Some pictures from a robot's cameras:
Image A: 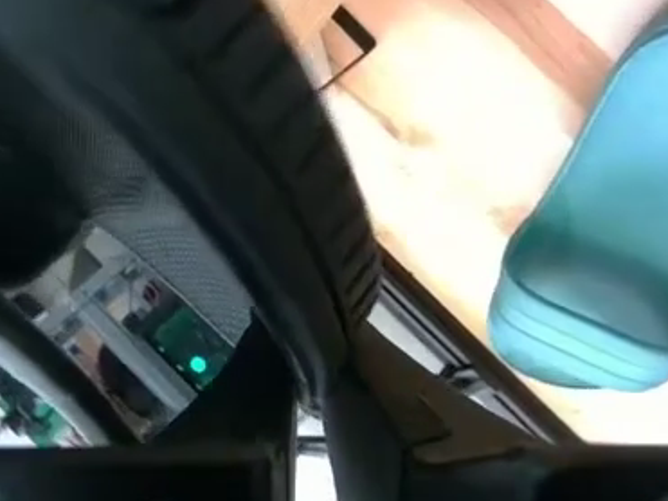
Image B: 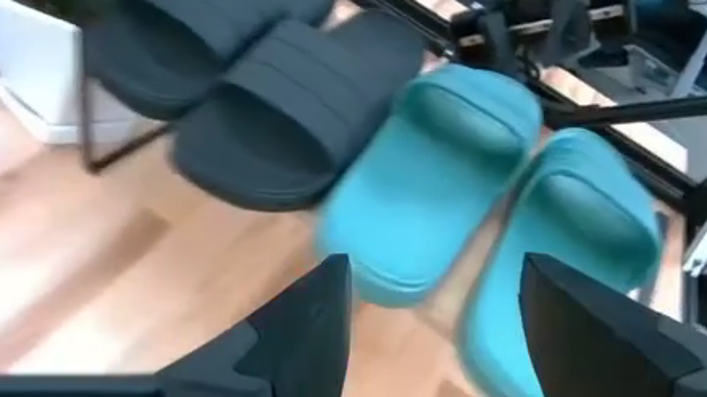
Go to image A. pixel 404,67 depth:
348 millimeters.
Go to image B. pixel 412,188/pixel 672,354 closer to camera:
Pixel 672,354.
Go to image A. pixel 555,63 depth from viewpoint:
295 millimeters.
